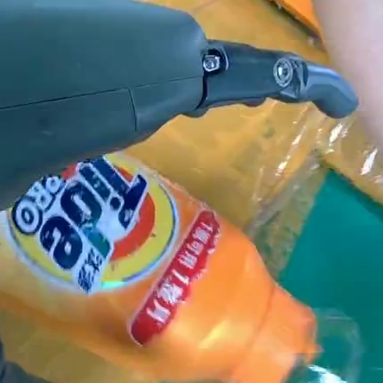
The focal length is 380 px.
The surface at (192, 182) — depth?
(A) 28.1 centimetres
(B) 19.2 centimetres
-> A
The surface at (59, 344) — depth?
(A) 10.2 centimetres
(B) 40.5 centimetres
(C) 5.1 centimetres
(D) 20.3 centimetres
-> D
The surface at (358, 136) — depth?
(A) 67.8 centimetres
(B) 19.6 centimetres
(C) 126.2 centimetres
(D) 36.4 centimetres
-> D
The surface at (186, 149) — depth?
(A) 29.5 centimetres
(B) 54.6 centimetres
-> A
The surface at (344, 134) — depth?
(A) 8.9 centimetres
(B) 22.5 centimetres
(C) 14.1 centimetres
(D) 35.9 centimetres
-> D
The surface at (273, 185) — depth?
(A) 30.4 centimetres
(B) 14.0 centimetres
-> A
